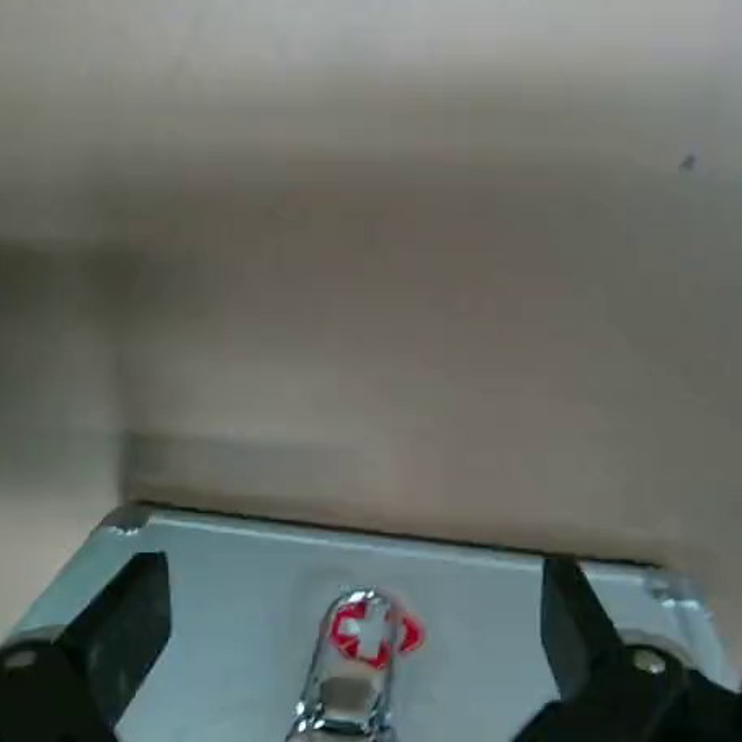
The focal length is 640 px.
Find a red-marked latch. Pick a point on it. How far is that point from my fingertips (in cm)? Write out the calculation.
Where the fingertips would meet: at (359, 564), depth ≈ 15.6 cm
Red-marked latch: at (360, 636), depth ≈ 20.9 cm
Ahead = object depth − fingertip depth = 20.9 − 15.6 = 5.3 cm
Right of the fingertips ≈ -0.3 cm
Down from the fingertips ≈ 4.1 cm
Total distance = √(ahead² + right² + down²) = √(5.3² + (-0.3)² + 4.1²) = 6.7 cm
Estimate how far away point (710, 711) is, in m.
0.092
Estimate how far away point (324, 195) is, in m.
0.211
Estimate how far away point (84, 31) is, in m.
0.198
